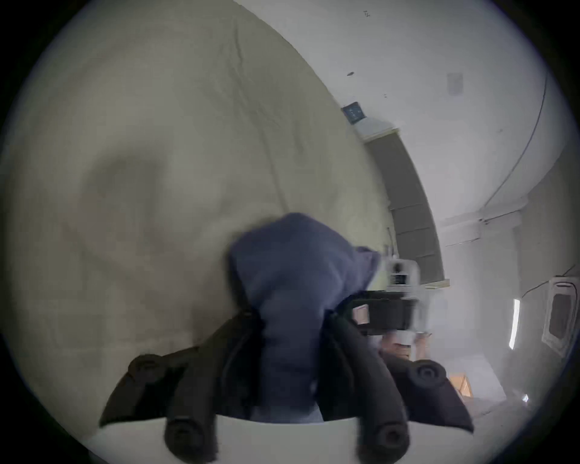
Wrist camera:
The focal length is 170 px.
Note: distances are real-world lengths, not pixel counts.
Euclidean distance the point at (410, 145) to the point at (364, 189): 133.8 cm.
depth at the point at (381, 147): 109.0 cm.
camera range to the point at (364, 189): 52.5 cm.
dist the point at (236, 279) to the point at (192, 202): 5.3 cm.
d(the point at (308, 162), the point at (419, 160)): 195.2 cm.
